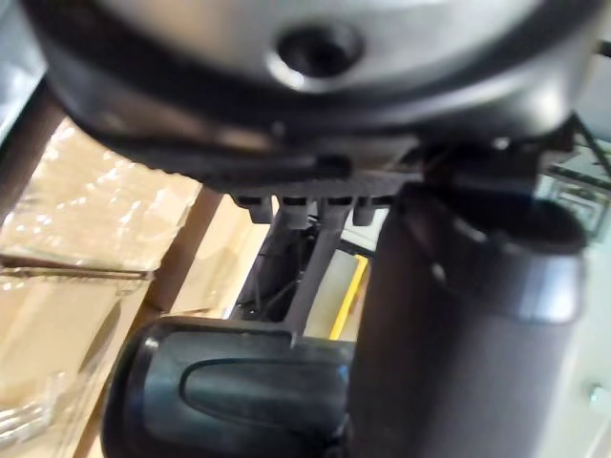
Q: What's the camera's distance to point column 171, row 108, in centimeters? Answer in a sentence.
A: Seen from the camera, point column 171, row 108 lies at a depth of 4.8 cm.
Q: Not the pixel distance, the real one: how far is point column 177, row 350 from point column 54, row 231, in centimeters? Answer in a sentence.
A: From point column 177, row 350 to point column 54, row 231 it is 15.7 cm.
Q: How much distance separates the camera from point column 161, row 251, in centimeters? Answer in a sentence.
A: Measured from the camera, point column 161, row 251 is 32.1 cm away.
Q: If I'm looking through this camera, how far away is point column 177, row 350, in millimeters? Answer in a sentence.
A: The camera is separated from point column 177, row 350 by 143 mm.
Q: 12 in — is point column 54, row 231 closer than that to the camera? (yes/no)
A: Yes
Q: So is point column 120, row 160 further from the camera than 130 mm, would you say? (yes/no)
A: Yes
